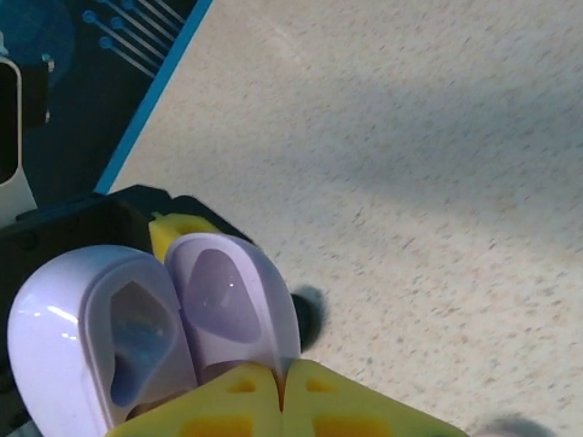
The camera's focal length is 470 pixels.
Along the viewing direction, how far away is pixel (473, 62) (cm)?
38.2 cm
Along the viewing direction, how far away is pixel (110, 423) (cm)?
7.6 cm
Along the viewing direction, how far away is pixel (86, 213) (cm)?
16.9 cm
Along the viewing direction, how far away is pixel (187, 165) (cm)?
59.5 cm
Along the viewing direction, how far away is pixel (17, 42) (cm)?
65.4 cm
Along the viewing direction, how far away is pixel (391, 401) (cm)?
7.4 cm
